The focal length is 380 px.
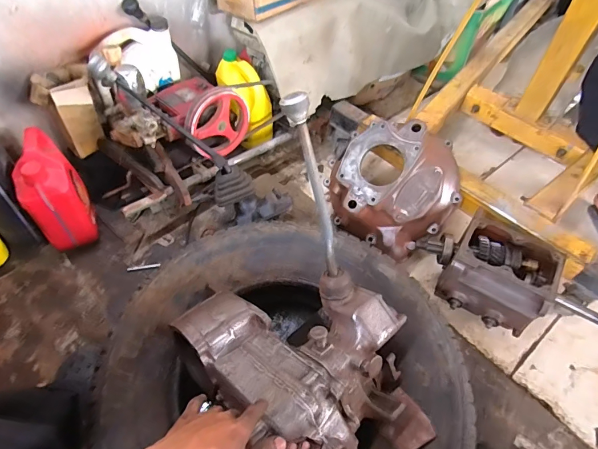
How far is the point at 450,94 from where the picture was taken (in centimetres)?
129.9

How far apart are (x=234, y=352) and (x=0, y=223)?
0.73 metres

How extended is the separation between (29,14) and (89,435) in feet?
2.92

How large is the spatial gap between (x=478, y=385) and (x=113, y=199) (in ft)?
3.50

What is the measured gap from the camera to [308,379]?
581 millimetres

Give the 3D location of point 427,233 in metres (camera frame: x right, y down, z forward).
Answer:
(0.335, 0.025, 1.024)

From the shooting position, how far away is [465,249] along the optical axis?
2.829 feet

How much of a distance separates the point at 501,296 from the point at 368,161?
63.6 centimetres

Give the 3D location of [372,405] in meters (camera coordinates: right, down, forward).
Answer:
(0.120, 0.297, 0.635)

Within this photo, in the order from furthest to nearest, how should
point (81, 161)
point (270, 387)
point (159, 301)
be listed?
point (81, 161) → point (159, 301) → point (270, 387)

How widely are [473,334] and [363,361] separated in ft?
1.66

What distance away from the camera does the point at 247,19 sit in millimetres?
1023

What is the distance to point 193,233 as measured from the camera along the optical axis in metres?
1.07

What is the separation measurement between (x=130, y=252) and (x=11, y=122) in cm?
46.2

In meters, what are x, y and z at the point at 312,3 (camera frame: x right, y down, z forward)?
(0.038, -0.630, 1.101)

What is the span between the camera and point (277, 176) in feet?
4.11

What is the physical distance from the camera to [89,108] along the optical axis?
0.98 meters

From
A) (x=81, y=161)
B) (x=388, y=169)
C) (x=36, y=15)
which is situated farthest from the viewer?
(x=388, y=169)

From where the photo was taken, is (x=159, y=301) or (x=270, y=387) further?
(x=159, y=301)

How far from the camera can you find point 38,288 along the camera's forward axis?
37.14 inches

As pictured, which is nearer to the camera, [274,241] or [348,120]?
[274,241]

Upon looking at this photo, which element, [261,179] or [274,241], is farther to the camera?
[261,179]

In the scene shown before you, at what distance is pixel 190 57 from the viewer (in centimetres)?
120.8
